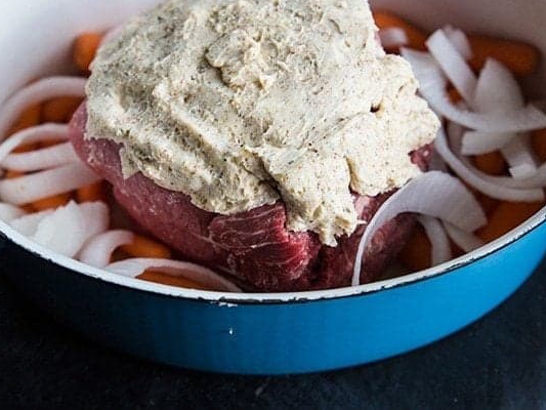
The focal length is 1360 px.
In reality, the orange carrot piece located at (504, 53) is 0.5 inches wide.
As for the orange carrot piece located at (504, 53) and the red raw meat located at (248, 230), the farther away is the orange carrot piece.
